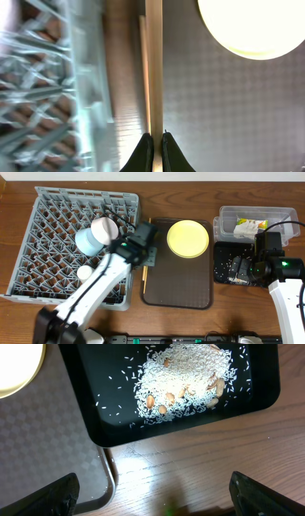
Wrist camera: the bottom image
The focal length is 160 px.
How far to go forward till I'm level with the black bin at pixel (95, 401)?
Roughly 0.166 m

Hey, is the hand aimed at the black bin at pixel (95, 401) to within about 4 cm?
No

